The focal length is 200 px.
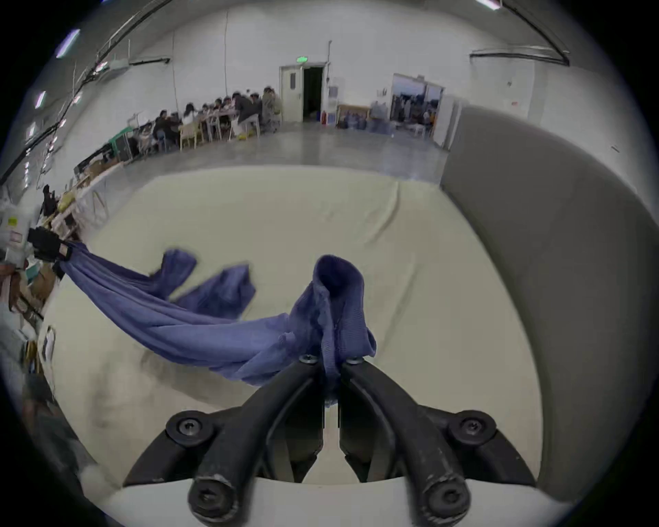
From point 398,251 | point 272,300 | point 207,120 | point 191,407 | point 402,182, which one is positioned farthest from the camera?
point 207,120

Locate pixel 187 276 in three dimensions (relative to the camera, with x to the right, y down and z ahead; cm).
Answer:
(-37.2, 3.4, 42.6)

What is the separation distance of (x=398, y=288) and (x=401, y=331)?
0.11m

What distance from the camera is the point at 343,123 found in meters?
4.72

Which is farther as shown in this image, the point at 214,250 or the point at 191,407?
the point at 214,250

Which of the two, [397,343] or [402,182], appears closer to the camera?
[397,343]

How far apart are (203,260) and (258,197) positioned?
35.7 centimetres

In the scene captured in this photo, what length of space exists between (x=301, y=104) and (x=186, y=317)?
692.8 cm

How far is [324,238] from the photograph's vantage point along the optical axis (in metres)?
0.55

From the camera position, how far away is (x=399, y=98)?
4435mm

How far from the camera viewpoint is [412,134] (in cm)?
522.5

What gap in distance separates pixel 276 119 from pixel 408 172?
378.4cm

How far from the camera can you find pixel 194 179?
87.1cm

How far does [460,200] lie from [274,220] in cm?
80.1

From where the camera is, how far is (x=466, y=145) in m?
0.62

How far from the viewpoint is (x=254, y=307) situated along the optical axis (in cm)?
38.7

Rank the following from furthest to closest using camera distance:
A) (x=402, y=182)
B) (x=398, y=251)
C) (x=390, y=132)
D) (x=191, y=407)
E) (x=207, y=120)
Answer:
(x=390, y=132) → (x=207, y=120) → (x=402, y=182) → (x=398, y=251) → (x=191, y=407)

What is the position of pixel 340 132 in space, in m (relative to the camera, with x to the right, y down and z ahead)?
(0.305, -3.473, 4.404)

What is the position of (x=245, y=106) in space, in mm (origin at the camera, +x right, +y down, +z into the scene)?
(-1802, -3369, 3018)

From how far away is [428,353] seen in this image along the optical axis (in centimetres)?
33.2

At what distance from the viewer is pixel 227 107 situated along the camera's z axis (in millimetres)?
3121

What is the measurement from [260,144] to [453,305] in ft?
13.30

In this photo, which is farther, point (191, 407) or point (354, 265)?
point (354, 265)
